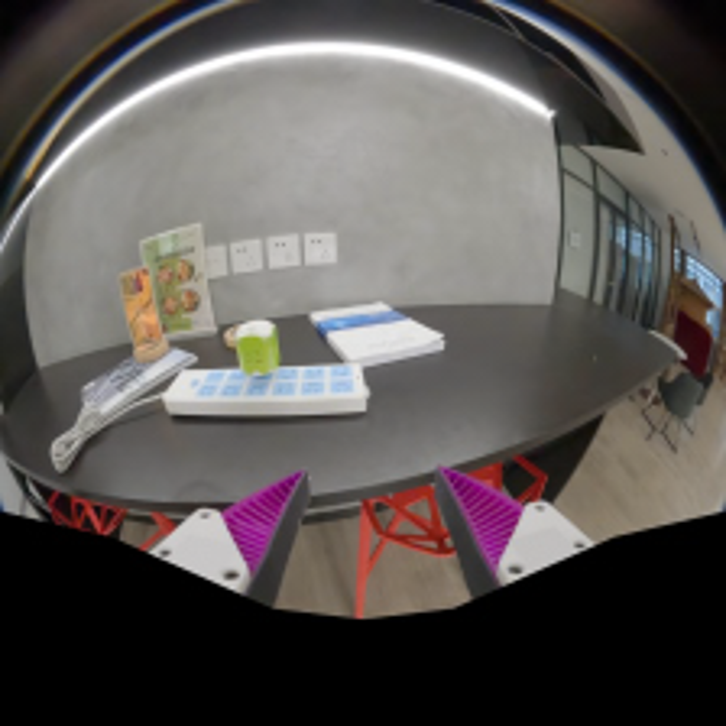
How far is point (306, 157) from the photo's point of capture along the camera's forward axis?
59.8 cm

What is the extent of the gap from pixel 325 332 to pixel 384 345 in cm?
14.4

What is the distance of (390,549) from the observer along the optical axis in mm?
1056

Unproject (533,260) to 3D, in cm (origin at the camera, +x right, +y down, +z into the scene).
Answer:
(64.6, -38.6, 89.0)

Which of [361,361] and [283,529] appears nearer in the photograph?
[283,529]

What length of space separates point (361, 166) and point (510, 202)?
531 mm

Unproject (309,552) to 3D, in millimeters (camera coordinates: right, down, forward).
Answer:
(-240, 845, 1033)

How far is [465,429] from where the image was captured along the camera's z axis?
1.210 feet

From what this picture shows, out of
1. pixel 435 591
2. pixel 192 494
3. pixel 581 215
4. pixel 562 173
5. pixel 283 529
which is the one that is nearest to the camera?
pixel 283 529

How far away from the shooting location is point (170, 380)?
484mm

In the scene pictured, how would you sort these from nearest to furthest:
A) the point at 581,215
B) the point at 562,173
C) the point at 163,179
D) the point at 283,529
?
1. the point at 283,529
2. the point at 163,179
3. the point at 562,173
4. the point at 581,215

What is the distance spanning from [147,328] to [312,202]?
530mm

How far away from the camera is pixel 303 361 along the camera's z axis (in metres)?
0.55

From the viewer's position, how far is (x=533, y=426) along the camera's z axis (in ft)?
1.18

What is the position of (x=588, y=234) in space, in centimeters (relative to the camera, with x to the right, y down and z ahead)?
(253.3, -143.3, 214.5)

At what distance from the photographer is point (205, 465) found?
12.10 inches

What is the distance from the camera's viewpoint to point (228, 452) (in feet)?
1.09

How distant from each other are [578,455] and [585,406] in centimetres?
56.9

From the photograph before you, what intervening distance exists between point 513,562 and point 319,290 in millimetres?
786

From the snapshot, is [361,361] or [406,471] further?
[361,361]

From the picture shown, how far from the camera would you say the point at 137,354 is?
52.8 cm

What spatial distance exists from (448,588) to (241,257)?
1412mm

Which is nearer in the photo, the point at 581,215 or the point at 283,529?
the point at 283,529
